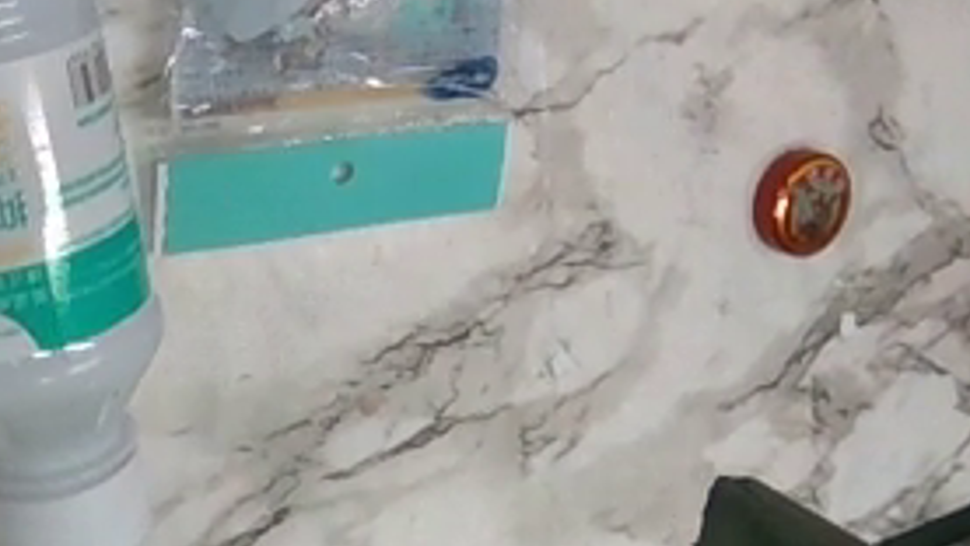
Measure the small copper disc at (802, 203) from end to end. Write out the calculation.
True size ≈ 2.4 cm
Edges: (787, 249), (819, 153)
Size in the image = √((819 − 787)² + (249 − 153)²) = 101 px
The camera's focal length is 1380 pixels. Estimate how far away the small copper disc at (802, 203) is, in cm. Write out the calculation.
Depth = focal length × true size / size in the image = 1380 × 2.4 / 101 = 32.8 cm
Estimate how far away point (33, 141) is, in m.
0.198
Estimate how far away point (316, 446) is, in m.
0.293
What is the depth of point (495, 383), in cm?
31.0
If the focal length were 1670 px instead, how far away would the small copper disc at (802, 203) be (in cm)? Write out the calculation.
Depth = focal length × true size / size in the image = 1670 × 2.4 / 101 = 39.7 cm
